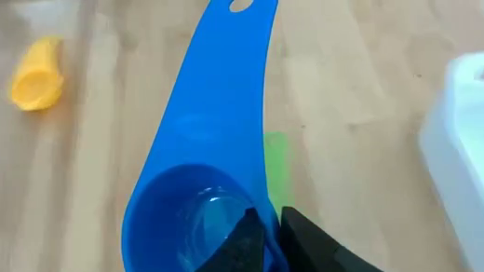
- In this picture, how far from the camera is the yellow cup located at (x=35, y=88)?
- Roughly 33.0 cm.
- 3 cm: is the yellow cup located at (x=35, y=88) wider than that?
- Yes
